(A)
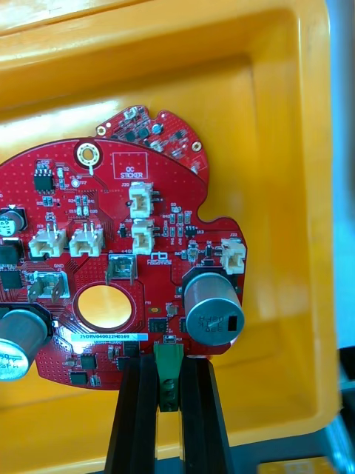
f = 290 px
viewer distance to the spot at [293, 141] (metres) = 0.169
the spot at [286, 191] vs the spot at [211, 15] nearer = spot at [211, 15]
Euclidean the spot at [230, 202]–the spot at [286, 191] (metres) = 0.049
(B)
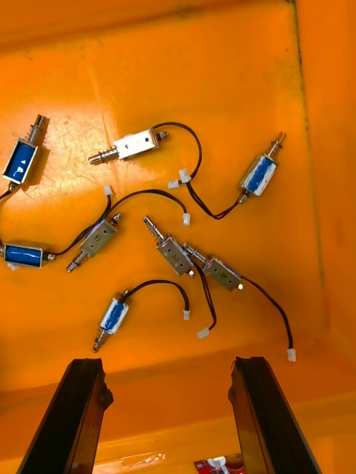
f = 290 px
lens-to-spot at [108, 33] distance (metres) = 0.206
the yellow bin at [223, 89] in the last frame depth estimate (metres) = 0.215
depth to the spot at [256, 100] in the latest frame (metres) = 0.217
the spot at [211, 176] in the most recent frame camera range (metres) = 0.226
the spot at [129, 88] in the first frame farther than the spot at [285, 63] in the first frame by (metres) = 0.044
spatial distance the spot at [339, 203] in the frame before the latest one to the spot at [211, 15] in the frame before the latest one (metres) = 0.175
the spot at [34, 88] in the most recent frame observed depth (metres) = 0.210
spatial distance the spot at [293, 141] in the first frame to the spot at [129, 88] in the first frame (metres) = 0.117
